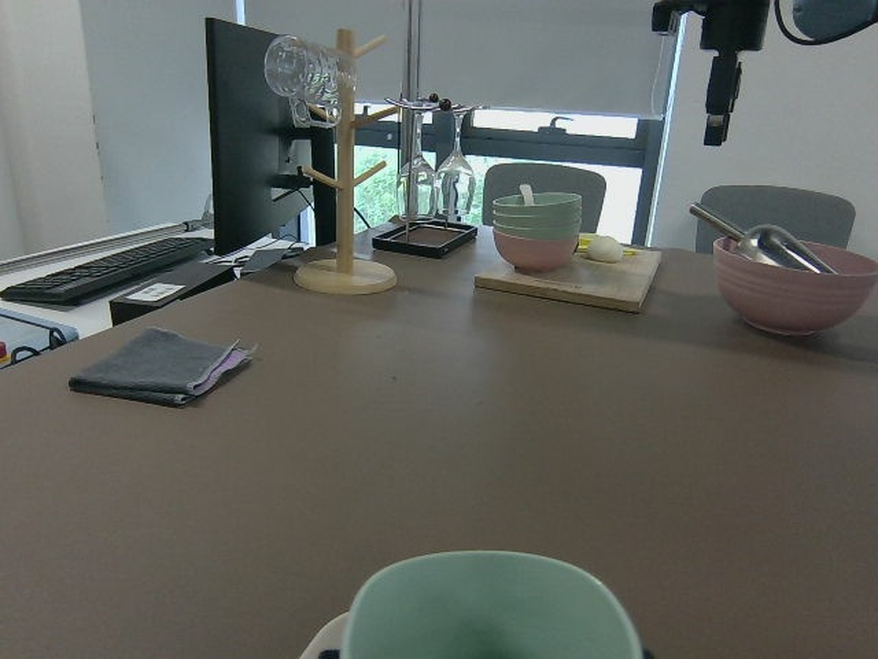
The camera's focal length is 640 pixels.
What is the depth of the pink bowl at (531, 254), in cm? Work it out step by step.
Actual size ≈ 10.7 cm
Edge pixels: (498, 248), (571, 255)
Size in pixels = √((571 − 498)² + (255 − 248)²) = 73 px
Distance = focal length × actual size ÷ size in pixels = 640 × 10.7 ÷ 73 = 93.8 cm
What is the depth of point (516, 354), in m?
0.70
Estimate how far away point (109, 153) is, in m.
1.93
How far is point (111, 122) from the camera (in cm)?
192.2
